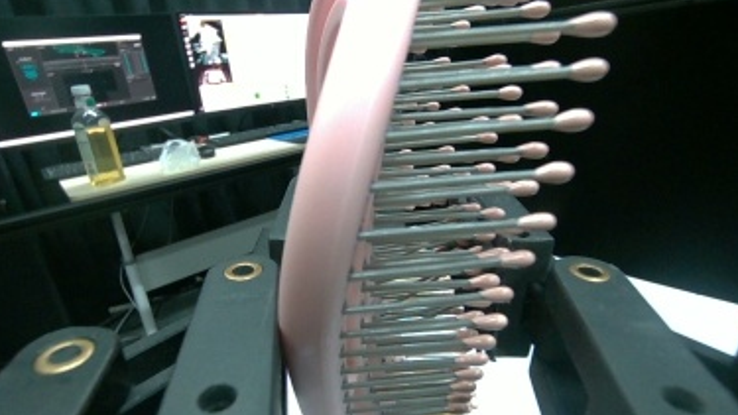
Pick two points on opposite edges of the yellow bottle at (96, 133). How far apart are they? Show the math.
Actual size: about 8.3 cm
Edge pixels: (78, 139), (111, 129)
Apparent size = sqrt((111 - 78)^2 + (139 - 129)^2) = 34 px
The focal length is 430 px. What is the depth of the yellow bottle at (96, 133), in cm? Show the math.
Distance from the camera = focal length * actual size / apparent size = 430 * 8.3 / 34 = 105.0 cm
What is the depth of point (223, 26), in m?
1.561
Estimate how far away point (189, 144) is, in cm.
123.7
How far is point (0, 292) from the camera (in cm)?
132.1
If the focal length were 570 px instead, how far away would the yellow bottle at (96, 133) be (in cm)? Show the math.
Distance from the camera = focal length * actual size / apparent size = 570 * 8.3 / 34 = 139.1 cm
